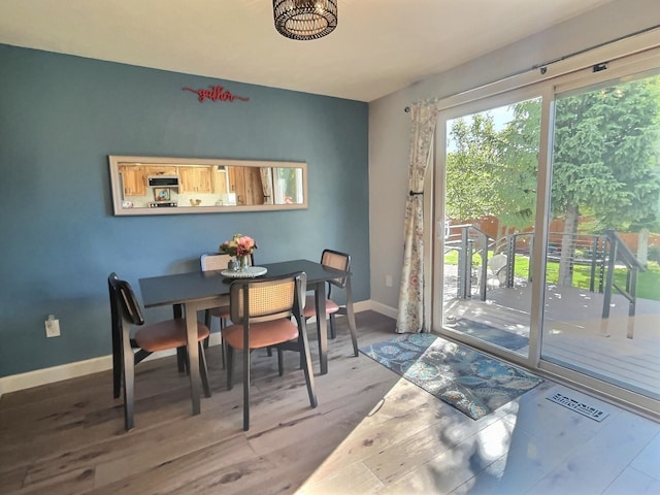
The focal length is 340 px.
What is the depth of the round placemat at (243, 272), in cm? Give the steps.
Edges: (220, 273), (267, 271)
True span ≈ 35.8 cm
Span in pixels = √((267 - 220)² + (273 - 271)²) = 47 px
Depth = focal length × true span / span in pixels = 340 × 35.8 / 47 = 259.0 cm
